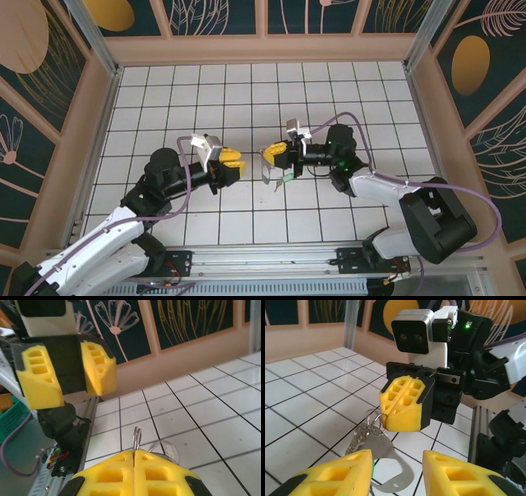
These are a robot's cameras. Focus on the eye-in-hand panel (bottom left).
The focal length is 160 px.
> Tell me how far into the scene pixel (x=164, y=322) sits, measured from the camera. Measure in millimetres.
Depth: 631 mm.
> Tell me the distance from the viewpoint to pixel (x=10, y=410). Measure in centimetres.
Around 64.2 cm.
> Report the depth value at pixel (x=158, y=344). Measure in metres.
0.667 m from the camera.
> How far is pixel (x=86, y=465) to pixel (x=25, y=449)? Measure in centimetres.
Straight line: 29.1 cm.
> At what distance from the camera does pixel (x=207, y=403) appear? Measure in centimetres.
Looks like 45.8 cm.
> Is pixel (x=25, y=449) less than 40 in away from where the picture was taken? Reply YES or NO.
YES
